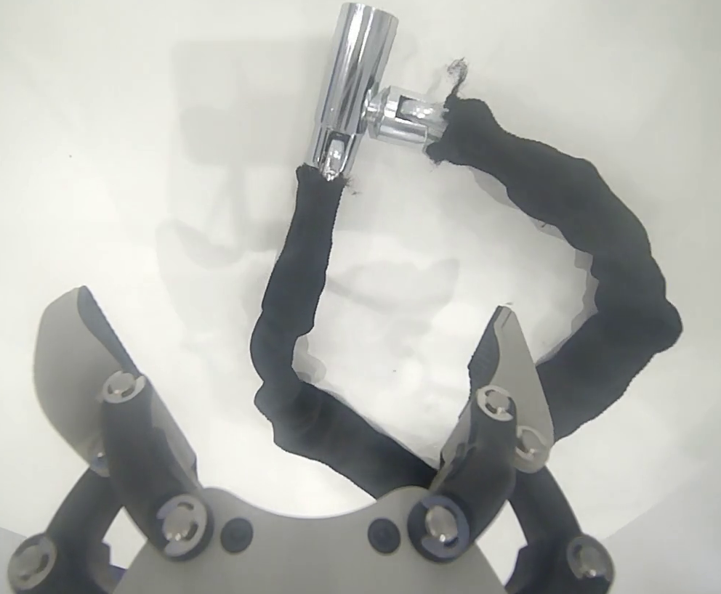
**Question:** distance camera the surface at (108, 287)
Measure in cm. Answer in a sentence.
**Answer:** The estimated depth of the surface at (108, 287) from the camera is 16.7 cm.

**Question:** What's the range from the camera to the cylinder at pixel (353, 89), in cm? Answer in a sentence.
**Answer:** From the lens, the cylinder at pixel (353, 89) is about 11.5 cm away.

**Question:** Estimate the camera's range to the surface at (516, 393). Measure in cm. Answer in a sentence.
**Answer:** The range from the camera to the surface at (516, 393) is 10.0 cm.

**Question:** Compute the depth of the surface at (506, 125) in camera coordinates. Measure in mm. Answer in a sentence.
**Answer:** The surface at (506, 125) sits 134 mm from the camera.

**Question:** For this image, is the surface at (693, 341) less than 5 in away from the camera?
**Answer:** Nope

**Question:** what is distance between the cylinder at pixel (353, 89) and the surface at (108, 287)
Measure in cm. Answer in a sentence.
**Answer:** The distance from the cylinder at pixel (353, 89) to the surface at (108, 287) is 15.5 cm.

